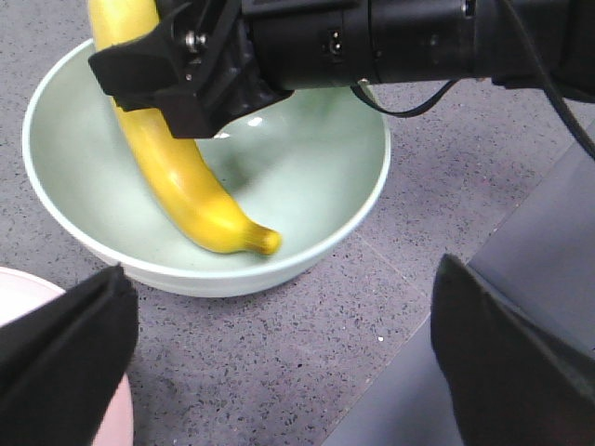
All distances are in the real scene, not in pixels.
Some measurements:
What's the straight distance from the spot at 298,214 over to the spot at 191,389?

Roughly 0.130 metres in a straight line.

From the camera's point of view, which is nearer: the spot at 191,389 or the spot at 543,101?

Going with the spot at 191,389.

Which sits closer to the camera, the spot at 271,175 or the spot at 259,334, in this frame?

The spot at 259,334 sits closer.

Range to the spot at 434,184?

Maybe 0.386 metres.

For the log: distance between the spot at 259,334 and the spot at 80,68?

It's about 0.191 metres.

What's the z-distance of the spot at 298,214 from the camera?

The camera is 0.319 metres from the spot at 298,214.

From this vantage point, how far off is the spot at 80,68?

The spot at 80,68 sits about 0.264 metres away.

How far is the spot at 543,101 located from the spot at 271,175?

About 0.319 metres, straight-line.

